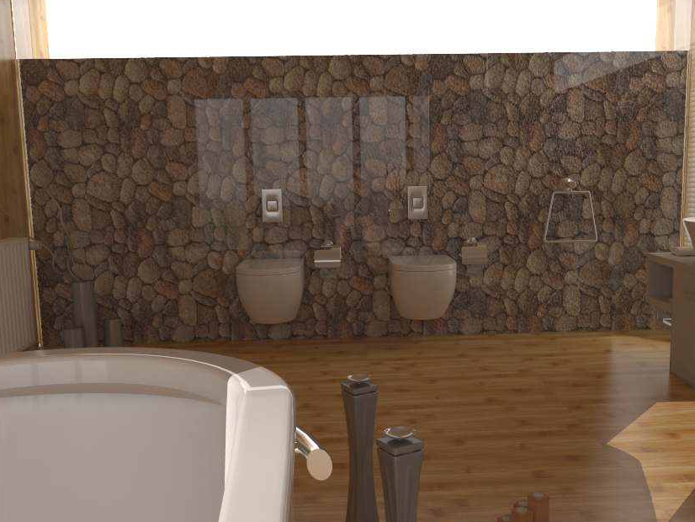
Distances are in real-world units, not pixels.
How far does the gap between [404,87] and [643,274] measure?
1.88 m

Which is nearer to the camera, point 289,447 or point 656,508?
point 289,447

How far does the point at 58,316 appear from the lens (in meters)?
4.61

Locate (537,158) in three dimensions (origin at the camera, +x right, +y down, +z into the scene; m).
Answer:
(1.15, -0.62, 4.51)

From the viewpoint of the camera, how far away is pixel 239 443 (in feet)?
3.48

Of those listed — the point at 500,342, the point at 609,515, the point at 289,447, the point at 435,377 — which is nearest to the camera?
the point at 289,447

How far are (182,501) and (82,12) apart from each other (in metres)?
3.75

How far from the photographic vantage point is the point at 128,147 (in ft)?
14.7

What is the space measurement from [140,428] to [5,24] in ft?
12.0

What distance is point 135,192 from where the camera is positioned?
178 inches

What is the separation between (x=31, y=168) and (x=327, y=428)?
8.61 feet

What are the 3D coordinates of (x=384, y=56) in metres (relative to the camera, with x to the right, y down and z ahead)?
(0.22, -1.21, 4.44)

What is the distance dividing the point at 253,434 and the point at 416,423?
2.07m

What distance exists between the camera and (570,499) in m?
2.31

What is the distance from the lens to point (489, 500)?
2.32m

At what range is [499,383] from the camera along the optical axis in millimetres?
3586

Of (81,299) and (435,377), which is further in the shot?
(81,299)

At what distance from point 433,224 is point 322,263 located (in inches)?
28.7

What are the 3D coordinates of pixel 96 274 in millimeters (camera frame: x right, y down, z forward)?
(-1522, 80, 4581)

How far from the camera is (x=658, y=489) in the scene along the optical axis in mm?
2360

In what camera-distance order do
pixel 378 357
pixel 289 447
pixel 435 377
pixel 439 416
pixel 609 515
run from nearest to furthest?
1. pixel 289 447
2. pixel 609 515
3. pixel 439 416
4. pixel 435 377
5. pixel 378 357

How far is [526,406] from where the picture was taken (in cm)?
323

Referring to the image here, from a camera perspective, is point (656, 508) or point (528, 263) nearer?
point (656, 508)
